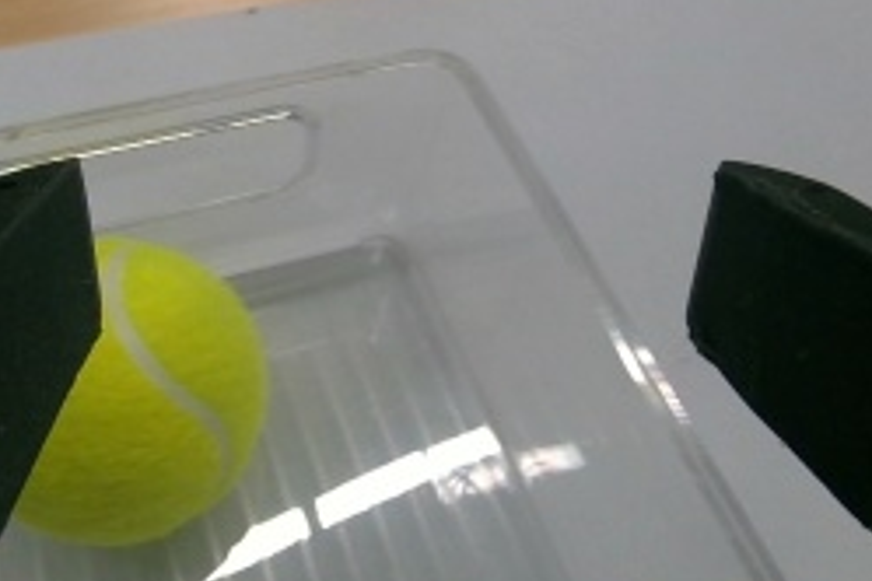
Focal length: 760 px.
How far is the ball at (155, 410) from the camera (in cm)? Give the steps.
Real size ≈ 6.1 cm
Endpoints: (116, 543), (199, 265)
Size in the image = √((199 − 116)² + (543 − 265)²) = 290 px
Distance from the camera = focal length × real size ÷ size in the image = 760 × 6.1 ÷ 290 = 16.0 cm
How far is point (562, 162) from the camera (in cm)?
26.3
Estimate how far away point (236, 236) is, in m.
0.230
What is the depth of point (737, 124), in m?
0.284
